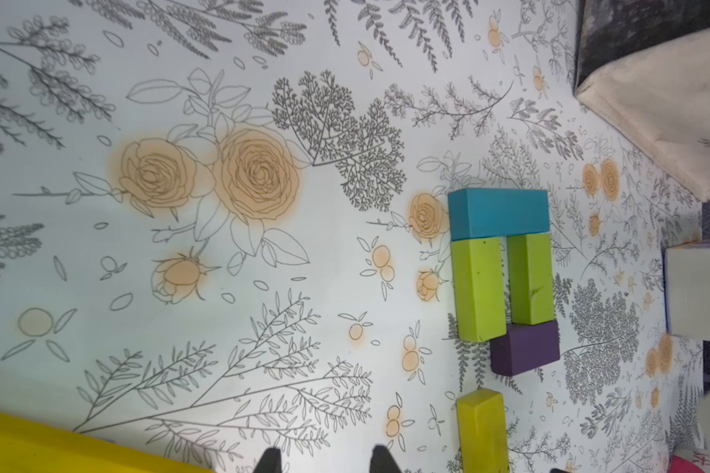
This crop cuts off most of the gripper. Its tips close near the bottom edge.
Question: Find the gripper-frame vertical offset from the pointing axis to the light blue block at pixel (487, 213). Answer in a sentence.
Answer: For the arm to point straight at the light blue block at pixel (487, 213), its up/down shift in the gripper frame is 1.3 inches up.

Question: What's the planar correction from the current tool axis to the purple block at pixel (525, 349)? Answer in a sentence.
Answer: In the gripper's frame, pointing the fingers straight at the purple block at pixel (525, 349) calls for a shift of 5.5 inches to the right and 1.9 inches down.

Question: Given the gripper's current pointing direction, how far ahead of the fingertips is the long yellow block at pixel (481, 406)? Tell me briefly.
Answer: Around 3.2 inches to go.

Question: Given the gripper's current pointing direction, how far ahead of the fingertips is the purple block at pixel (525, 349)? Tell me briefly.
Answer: Around 4.4 inches to go.

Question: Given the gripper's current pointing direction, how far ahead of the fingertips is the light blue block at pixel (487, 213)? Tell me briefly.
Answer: Around 5.3 inches to go.

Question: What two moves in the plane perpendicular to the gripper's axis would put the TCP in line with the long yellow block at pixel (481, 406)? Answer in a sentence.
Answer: Go 3.9 inches to the right and 2.6 inches down.

